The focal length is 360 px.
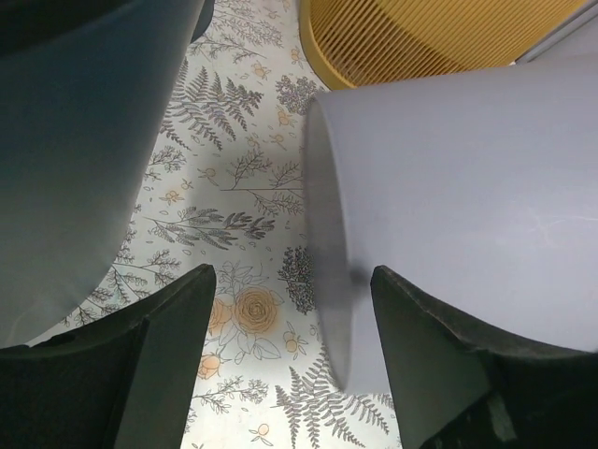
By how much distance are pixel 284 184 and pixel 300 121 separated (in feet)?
0.276

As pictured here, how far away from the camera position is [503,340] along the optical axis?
76 millimetres

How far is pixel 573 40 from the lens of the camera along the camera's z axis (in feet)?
2.293

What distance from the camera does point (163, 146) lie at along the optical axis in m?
0.308

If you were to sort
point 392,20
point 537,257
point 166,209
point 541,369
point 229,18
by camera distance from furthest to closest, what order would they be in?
point 229,18
point 392,20
point 166,209
point 537,257
point 541,369

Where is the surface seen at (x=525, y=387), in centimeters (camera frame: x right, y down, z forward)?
(3.2, 2.3, 5.1)

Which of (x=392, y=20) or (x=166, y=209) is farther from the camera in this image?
(x=392, y=20)

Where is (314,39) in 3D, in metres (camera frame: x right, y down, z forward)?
(0.015, -0.220, 0.418)

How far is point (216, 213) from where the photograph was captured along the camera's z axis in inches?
12.32

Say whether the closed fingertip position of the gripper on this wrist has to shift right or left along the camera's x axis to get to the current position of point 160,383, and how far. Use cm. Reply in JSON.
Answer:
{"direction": "left", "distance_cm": 3.3}

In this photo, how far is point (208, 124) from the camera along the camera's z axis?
1.107ft

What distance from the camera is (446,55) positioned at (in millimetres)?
383

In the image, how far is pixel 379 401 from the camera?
0.332 metres

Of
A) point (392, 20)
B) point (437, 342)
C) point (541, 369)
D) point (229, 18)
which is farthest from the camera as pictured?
point (229, 18)

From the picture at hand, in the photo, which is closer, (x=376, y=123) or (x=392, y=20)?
(x=376, y=123)

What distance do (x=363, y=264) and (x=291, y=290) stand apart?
0.177 metres

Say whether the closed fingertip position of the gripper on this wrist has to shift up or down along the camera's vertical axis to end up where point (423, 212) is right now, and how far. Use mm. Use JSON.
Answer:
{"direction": "up", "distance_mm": 26}

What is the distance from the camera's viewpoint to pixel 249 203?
0.332 meters

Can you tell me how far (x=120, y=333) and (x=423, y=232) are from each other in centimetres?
12.1

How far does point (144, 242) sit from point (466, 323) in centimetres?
24.7

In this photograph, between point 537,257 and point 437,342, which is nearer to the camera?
point 437,342

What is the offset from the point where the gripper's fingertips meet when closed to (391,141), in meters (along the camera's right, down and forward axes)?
(0.044, -0.058, 0.013)

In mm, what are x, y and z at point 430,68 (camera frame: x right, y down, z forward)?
(142, -177, 397)

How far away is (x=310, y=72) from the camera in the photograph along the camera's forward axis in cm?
42.8

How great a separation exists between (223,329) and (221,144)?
6.56 inches

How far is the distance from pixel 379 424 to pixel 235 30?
1.384 feet

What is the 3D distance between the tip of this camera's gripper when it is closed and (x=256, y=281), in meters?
0.168
